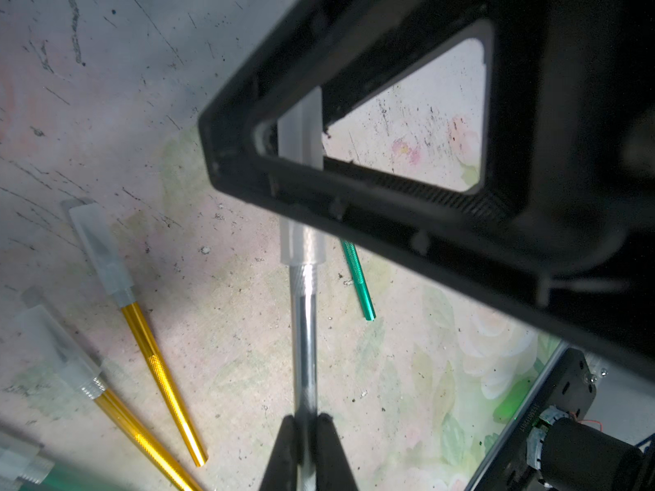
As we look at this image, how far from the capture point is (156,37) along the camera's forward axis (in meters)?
0.138

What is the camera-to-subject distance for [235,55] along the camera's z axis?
156 mm

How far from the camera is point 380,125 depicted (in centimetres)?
20.4

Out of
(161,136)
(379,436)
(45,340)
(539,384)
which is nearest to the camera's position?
(45,340)

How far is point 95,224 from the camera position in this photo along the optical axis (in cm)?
11.9

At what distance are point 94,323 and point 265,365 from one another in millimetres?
91

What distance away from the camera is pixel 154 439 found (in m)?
0.135

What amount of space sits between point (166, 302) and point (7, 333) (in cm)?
6.4

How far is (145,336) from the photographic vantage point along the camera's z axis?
0.130 meters

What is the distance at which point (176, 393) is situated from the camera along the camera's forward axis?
0.138 meters

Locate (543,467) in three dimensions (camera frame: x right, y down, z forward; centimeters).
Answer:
(20.2, 19.6, 26.5)

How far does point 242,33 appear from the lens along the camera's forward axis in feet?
0.518

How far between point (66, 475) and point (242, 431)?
3.32 inches

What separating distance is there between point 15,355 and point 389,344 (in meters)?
0.211

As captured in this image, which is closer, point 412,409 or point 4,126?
point 4,126

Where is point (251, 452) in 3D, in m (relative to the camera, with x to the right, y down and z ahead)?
(-0.047, 0.118, 0.159)
